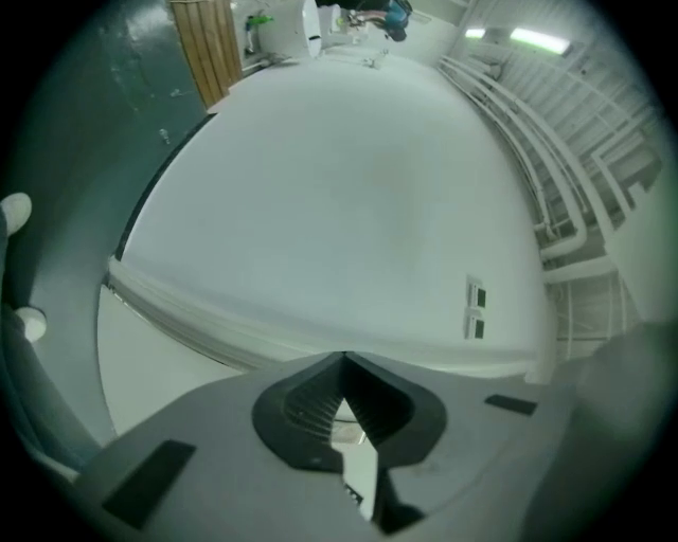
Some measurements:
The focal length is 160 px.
Need to know the nearer one: the point at (300, 275) or the point at (395, 157). Reply in plain English.
The point at (300, 275) sits closer.

Need to know the nearer one: the point at (354, 258) or the point at (285, 348). Reply in plain English.
The point at (285, 348) sits closer.

Need to know the nearer one: the point at (319, 126) or the point at (465, 371). Reply in plain English.
The point at (465, 371) sits closer.

Estimate the camera's range to the point at (462, 190). Reply in plain English.
62.7 centimetres or so.

